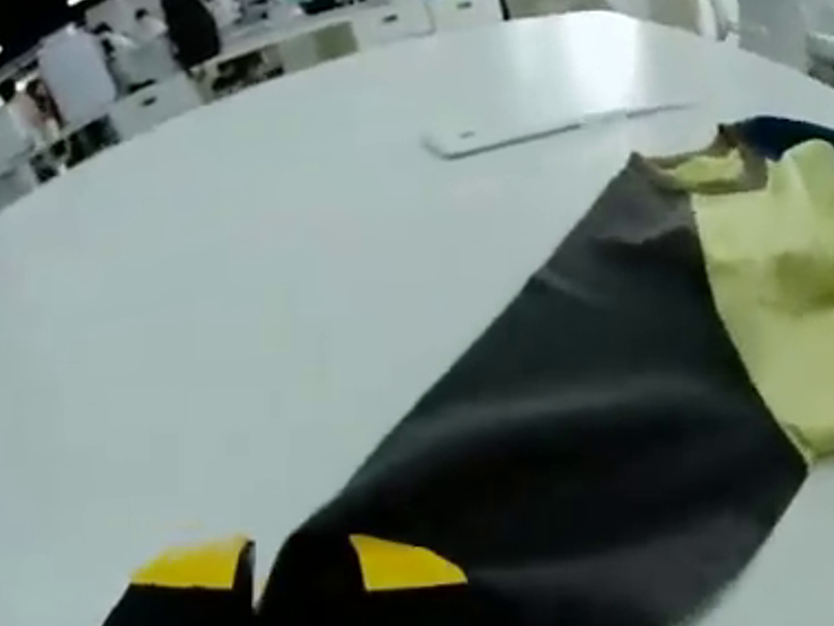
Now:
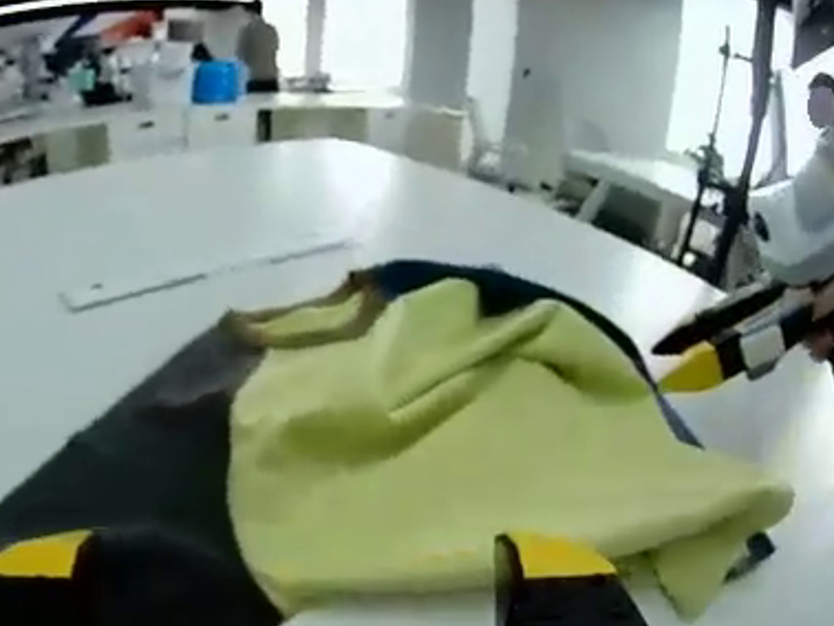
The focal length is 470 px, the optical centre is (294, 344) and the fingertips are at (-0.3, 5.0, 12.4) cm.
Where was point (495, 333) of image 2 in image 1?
out of view
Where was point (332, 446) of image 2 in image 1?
[799, 290]
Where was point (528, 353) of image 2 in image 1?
out of view
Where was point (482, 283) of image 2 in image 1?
out of view
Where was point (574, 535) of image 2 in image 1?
out of view
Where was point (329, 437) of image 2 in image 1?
[799, 280]
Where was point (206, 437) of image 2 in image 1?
[675, 278]
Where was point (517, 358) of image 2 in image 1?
out of view
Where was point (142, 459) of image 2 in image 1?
[617, 301]
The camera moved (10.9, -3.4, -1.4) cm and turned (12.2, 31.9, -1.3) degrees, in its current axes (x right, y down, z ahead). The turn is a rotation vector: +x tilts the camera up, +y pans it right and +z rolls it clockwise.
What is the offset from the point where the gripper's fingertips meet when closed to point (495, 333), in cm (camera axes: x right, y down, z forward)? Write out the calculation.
Match in image 1: out of view, so can't triangulate
Depth by eye ≈ 28.1 cm
Right of the camera ≈ 12.8 cm
Down from the camera ≈ -0.7 cm
Offset = (right, down, depth) - fingertips = (12.8, -0.7, 28.1) - (-0.3, 5.0, 12.4) = (13.1, -5.7, 15.7) cm
Is that point where the fingertips would close? no
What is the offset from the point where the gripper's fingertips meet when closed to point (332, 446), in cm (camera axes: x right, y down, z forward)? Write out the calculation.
Match in image 1: (799, 290)
Lens distortion: too large to triangulate
Depth by eye ≈ 22.4 cm
Right of the camera = (x - centre x) · depth / focal length = (332 - 294) · 22.4 / 470 = 1.8 cm
Down from the camera = (y - centre y) · depth / focal length = (446 - 344) · 22.4 / 470 = 4.9 cm
Offset = (right, down, depth) - fingertips = (1.8, 4.9, 22.4) - (-0.3, 5.0, 12.4) = (2.1, -0.1, 10.0) cm
Is that point where the fingertips would close? no
